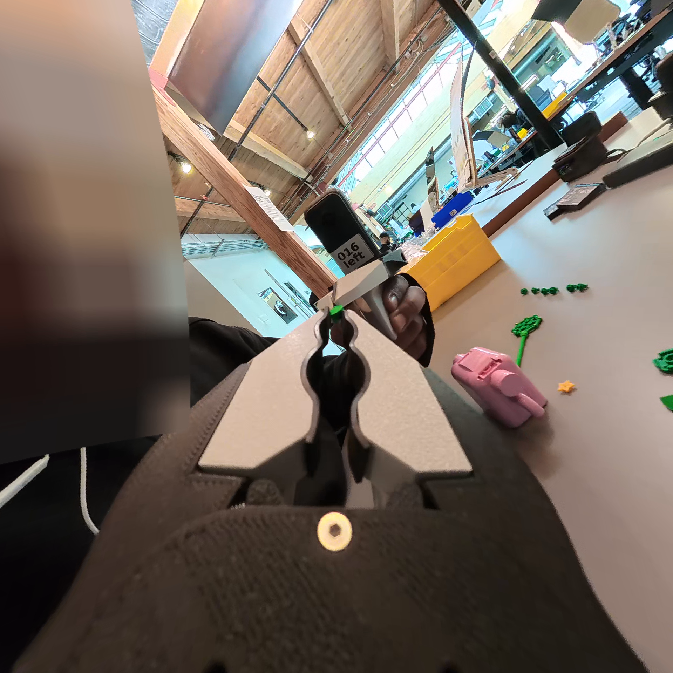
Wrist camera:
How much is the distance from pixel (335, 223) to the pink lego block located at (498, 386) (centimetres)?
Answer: 20
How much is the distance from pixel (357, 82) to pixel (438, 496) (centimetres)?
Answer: 637
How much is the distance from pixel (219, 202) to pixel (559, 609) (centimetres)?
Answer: 523
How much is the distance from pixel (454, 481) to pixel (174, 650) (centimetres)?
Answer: 5
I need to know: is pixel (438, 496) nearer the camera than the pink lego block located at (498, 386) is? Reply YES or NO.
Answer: YES
